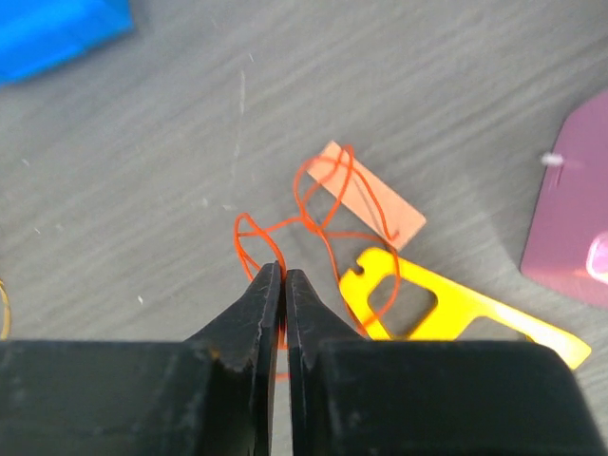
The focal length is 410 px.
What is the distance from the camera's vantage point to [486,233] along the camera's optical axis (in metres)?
0.25

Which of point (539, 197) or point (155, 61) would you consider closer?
point (539, 197)

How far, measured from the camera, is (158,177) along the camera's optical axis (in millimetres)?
297

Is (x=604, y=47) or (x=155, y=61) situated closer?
(x=604, y=47)

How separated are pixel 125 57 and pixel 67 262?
0.16 m

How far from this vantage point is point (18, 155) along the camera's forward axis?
32.7 centimetres

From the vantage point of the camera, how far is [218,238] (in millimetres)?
285

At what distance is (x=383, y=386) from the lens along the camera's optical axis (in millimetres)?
32

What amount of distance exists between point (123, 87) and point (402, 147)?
0.21m

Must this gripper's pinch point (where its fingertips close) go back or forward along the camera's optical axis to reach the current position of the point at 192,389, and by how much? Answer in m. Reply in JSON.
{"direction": "back", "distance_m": 0.113}

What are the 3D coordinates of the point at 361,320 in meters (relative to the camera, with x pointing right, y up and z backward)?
(0.034, -0.055, -0.246)

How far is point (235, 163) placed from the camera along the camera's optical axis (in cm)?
28.5

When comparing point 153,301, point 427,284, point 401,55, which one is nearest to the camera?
point 427,284

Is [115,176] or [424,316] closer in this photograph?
[424,316]

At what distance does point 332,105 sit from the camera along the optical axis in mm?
272

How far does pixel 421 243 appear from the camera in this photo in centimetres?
25.5

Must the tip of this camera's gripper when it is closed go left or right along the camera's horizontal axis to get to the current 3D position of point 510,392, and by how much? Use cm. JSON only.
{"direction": "right", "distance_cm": 2.4}

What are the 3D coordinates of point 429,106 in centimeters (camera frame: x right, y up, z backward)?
(7.8, 7.5, -25.8)

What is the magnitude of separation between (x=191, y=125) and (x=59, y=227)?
0.442ft

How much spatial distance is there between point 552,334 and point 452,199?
0.09 metres

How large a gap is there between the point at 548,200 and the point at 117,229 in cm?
28.5

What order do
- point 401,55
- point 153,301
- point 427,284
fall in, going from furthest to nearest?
point 153,301, point 401,55, point 427,284

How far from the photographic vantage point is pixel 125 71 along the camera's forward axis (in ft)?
1.01

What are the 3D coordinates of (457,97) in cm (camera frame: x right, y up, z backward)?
(9.4, 8.0, -25.5)

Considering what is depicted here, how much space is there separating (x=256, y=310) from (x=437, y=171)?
190mm

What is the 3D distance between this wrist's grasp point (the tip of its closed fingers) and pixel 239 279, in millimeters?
137

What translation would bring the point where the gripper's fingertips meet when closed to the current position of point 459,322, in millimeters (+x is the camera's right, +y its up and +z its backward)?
(95, -36, -84)
